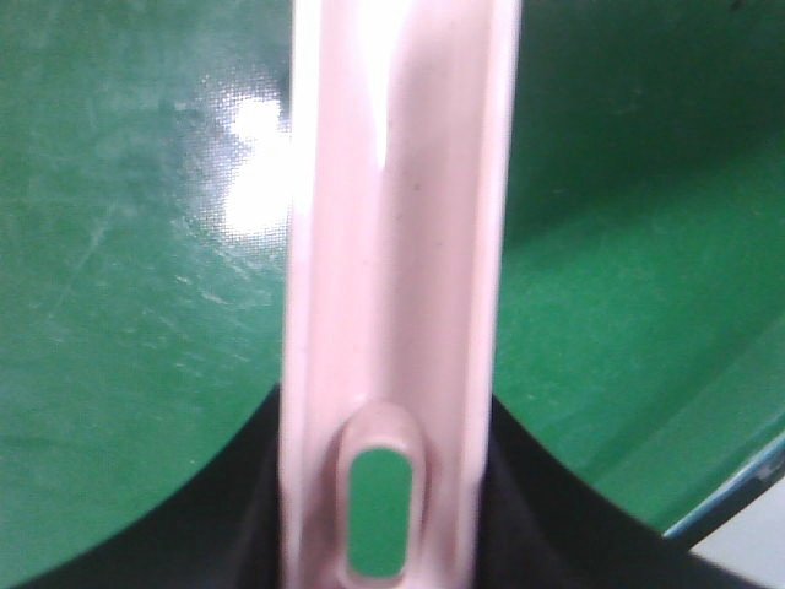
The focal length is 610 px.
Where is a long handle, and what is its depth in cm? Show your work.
Pixel: (401, 101)
Edges: (288, 290), (495, 297)
Size in the image = sqrt((495 - 288)**2 + (297 - 290)**2) = 207 px
Physical size ~ 3.6 cm
Depth = focal length * physical size / size in the image = 610 * 3.6 / 207 = 10.6 cm
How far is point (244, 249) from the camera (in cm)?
19.1
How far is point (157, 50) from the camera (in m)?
0.166
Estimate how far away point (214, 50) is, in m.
0.164
